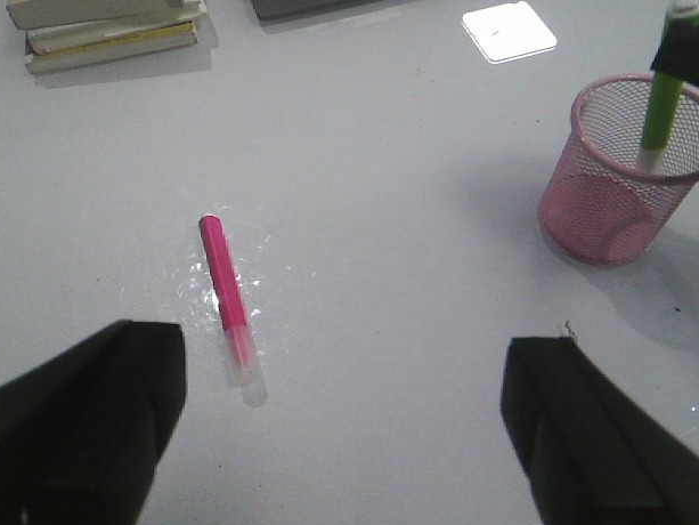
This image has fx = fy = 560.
[request] Need the closer of point [598, 427] and point [354, 231] to the camera.
[reply] point [598, 427]
[request] Compute the norm of the vector from point [275, 281] to point [698, 482]. (in meters)
[reply] approximately 0.333 m
[request] I need to know: is point [698, 482] over 0.2 m from the camera? (Y/N)
[reply] N
[request] please estimate depth for point [281, 403]
(in meters)
[reply] approximately 0.347 m
